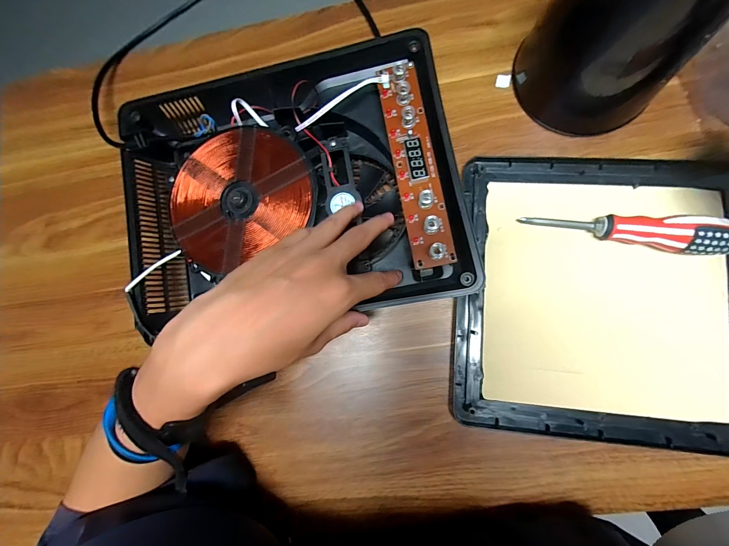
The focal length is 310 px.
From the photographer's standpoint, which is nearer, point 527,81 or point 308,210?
point 308,210

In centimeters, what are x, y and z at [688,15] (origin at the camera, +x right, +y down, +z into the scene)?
(24.7, -19.6, 23.8)

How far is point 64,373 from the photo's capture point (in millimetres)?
368

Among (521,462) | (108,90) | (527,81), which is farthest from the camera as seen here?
(108,90)

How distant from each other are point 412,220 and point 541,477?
27.9 centimetres

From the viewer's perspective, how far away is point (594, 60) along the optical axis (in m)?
0.295

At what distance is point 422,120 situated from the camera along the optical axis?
30.9cm

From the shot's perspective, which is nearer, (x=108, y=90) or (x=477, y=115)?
(x=477, y=115)

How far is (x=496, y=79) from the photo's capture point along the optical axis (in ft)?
1.170

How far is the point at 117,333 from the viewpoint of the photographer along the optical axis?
37.6cm

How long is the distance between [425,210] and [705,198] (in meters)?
0.283

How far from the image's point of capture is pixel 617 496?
297 millimetres

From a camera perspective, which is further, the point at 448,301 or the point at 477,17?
the point at 477,17

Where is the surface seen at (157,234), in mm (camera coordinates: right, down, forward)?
(-228, -42, 345)

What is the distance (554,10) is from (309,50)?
265 millimetres

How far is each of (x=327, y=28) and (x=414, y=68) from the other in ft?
0.509

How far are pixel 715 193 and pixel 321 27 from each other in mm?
468

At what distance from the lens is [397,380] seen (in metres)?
0.333

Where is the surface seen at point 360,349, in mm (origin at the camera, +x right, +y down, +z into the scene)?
(-5, 82, 336)

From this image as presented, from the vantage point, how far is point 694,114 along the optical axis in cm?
33.1

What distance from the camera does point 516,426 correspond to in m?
0.309

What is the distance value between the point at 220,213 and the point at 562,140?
37.4 cm

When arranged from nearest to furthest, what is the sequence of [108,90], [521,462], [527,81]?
[521,462] < [527,81] < [108,90]
